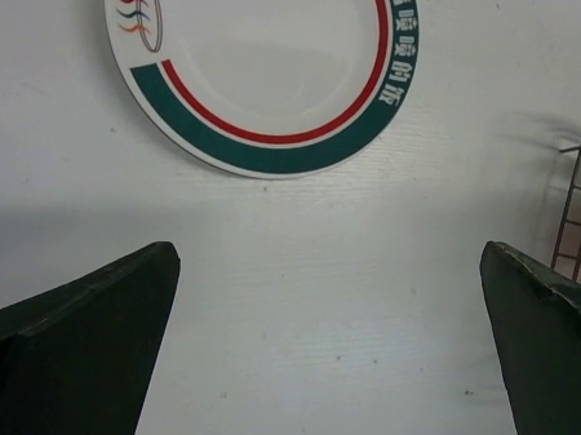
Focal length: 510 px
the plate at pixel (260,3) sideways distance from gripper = 4.9cm left.
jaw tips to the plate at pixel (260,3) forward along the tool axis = 21.8cm.
